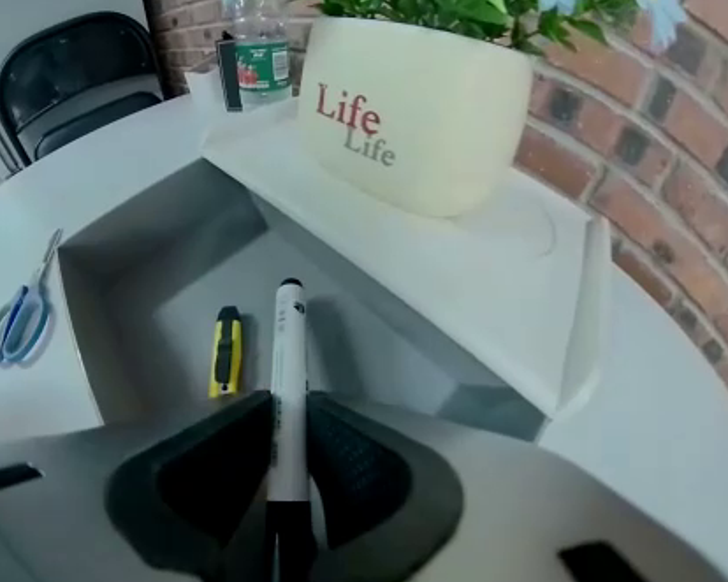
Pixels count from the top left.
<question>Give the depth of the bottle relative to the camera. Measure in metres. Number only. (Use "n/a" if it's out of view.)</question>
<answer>0.209</answer>
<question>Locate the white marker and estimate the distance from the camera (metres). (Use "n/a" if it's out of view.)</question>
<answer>(287, 357), 0.111 meters</answer>
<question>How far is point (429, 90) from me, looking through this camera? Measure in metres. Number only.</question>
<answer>0.086</answer>
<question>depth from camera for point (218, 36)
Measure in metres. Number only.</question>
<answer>0.379</answer>
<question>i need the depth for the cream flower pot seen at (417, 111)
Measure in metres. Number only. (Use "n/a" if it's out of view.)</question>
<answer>0.093</answer>
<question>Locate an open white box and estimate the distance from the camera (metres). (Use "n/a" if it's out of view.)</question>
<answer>(152, 250), 0.152 meters</answer>
